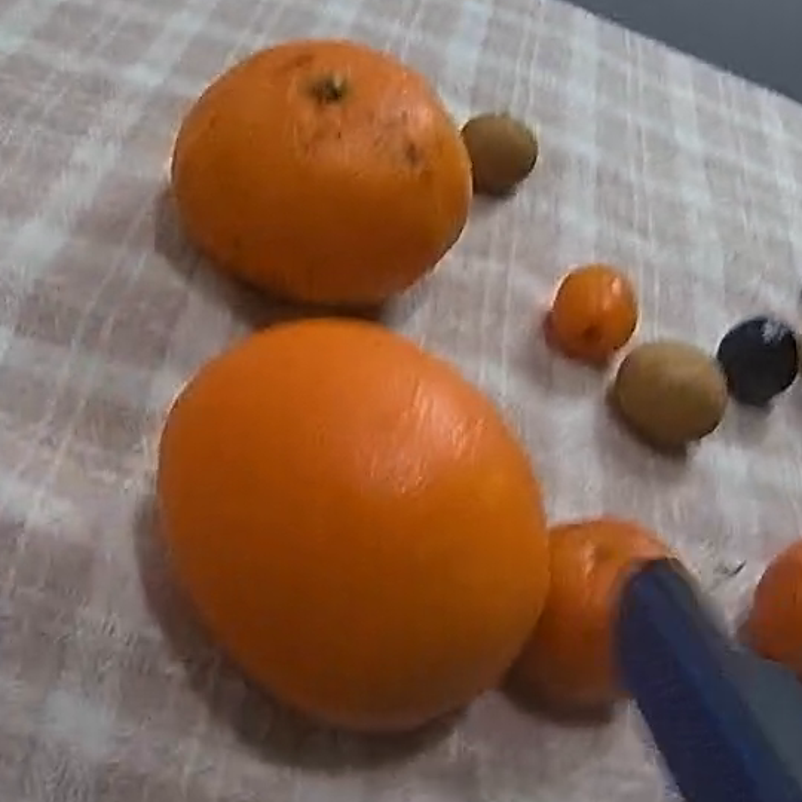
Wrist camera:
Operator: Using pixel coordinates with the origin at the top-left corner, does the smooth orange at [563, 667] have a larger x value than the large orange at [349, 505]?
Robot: Yes.
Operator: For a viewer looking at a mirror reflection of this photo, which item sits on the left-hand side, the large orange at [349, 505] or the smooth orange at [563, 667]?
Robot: The smooth orange.
